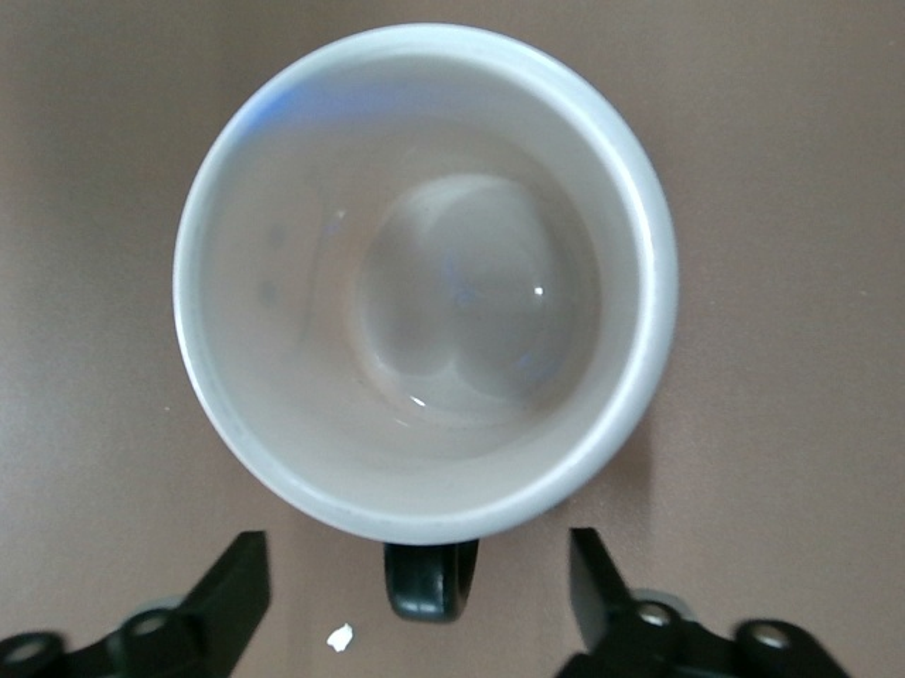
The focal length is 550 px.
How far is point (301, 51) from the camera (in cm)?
19.0
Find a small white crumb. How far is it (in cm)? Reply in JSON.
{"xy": [341, 636], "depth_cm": 19.5}
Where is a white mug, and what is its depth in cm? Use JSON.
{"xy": [426, 286], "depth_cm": 18.6}
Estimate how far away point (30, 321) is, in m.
0.21
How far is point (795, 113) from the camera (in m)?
0.17
